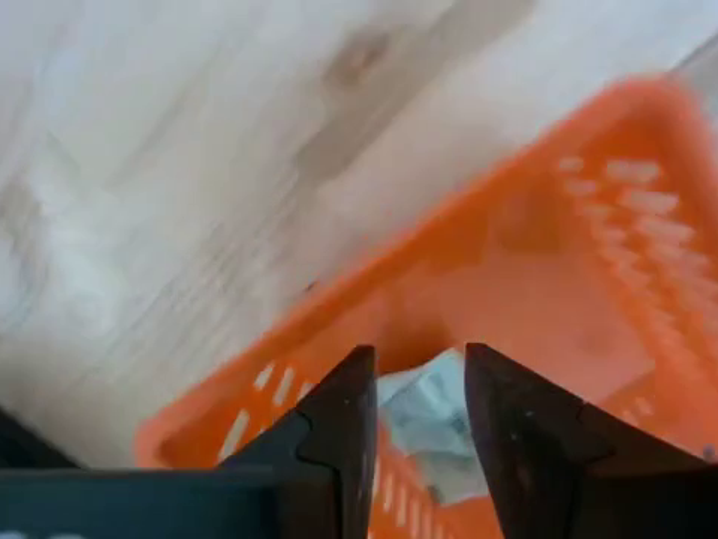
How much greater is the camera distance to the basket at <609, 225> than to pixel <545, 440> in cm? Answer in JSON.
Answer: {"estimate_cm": 6}
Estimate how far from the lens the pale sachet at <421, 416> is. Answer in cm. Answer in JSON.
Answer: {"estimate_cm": 13}
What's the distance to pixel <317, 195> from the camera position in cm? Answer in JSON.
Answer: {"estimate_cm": 13}
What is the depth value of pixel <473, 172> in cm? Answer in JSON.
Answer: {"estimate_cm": 13}
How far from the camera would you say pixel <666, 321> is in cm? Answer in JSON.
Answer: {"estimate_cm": 14}
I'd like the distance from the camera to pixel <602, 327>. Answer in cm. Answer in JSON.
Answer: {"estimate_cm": 14}
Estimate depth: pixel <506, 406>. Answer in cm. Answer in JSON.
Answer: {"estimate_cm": 8}
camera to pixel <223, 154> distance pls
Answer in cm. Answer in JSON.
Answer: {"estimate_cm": 13}
